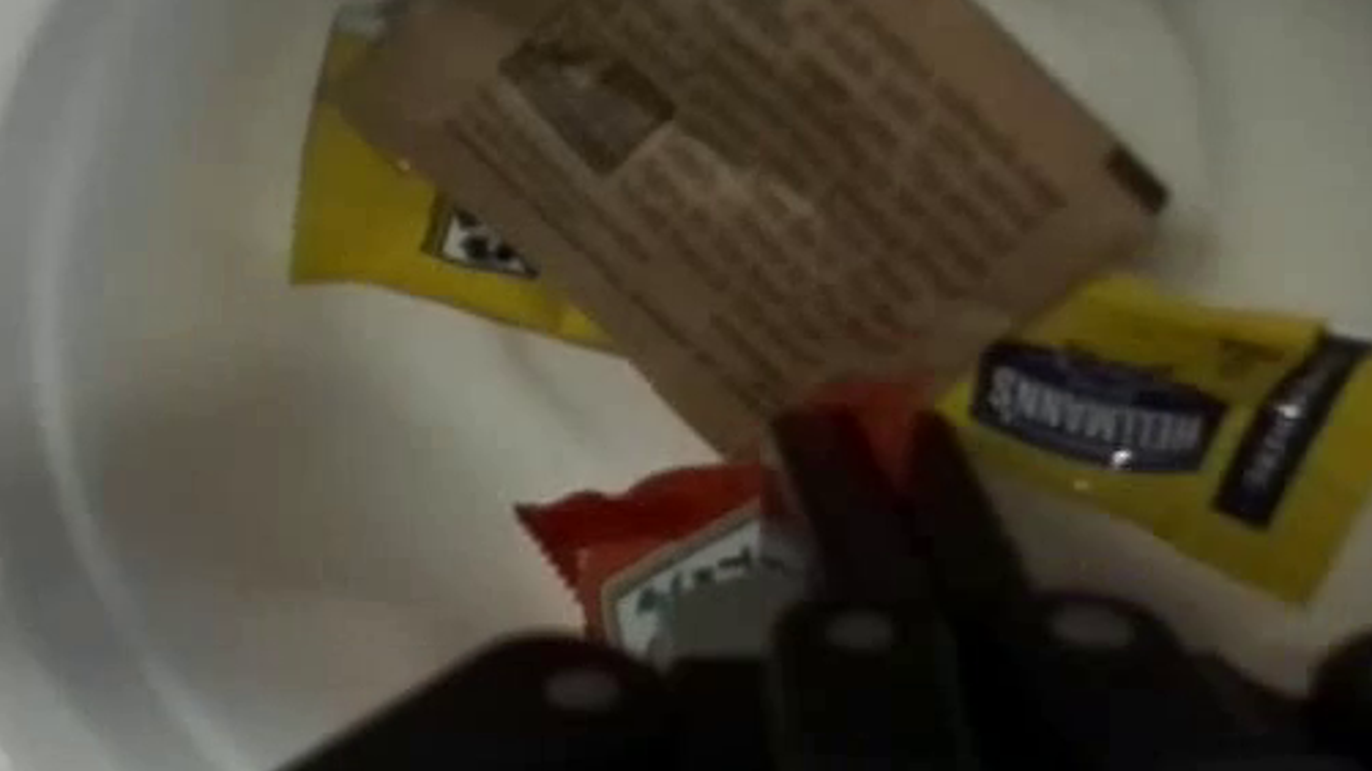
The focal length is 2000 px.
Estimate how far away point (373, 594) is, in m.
0.21
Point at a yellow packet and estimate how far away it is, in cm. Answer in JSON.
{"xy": [1209, 419], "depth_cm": 19.2}
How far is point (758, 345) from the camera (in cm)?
19.2
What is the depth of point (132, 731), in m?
0.18
